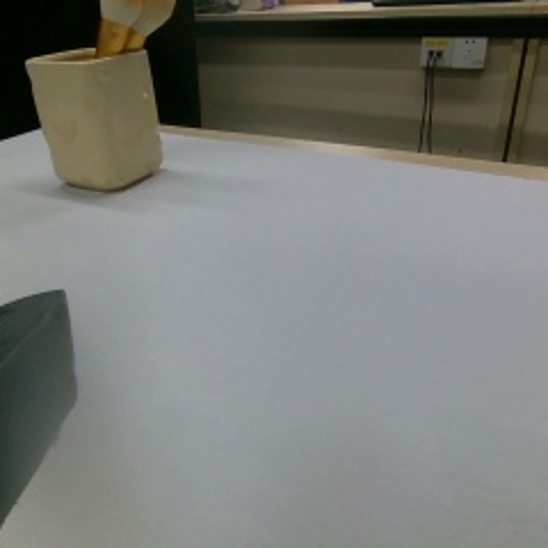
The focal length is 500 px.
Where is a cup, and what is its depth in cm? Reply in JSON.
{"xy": [92, 92], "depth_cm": 38.7}
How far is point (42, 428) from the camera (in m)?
0.078
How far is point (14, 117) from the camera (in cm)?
92.1
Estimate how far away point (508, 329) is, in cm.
23.7
